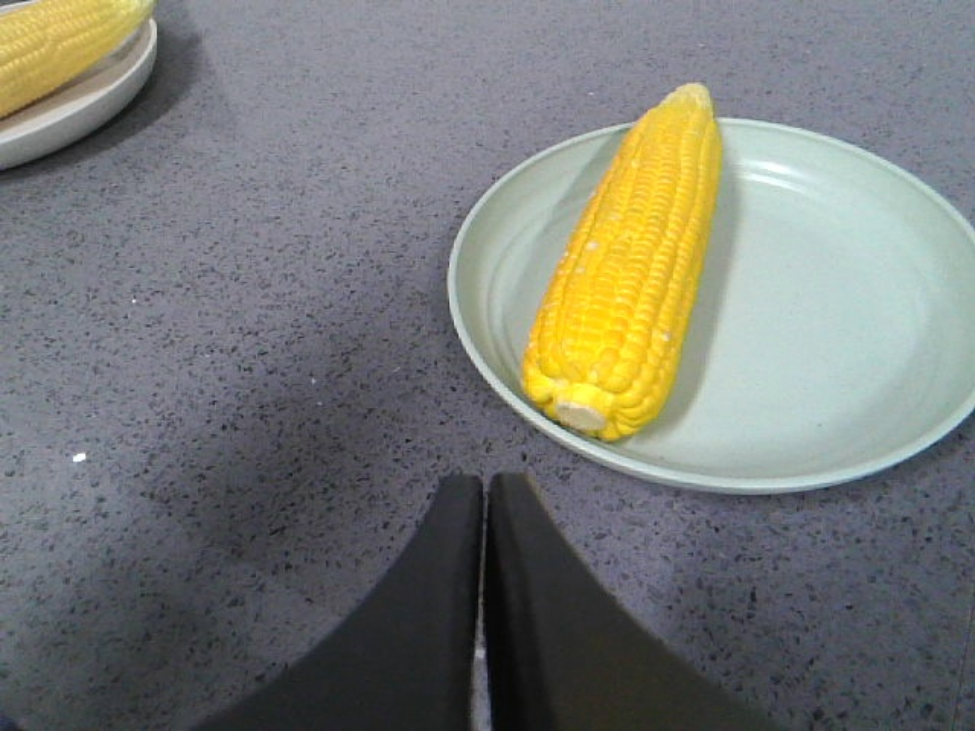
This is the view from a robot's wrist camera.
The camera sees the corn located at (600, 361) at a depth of 240 millimeters.
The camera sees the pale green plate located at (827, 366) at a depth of 277 millimeters.
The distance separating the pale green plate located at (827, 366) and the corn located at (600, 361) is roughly 95 millimeters.
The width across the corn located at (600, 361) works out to 48 millimeters.
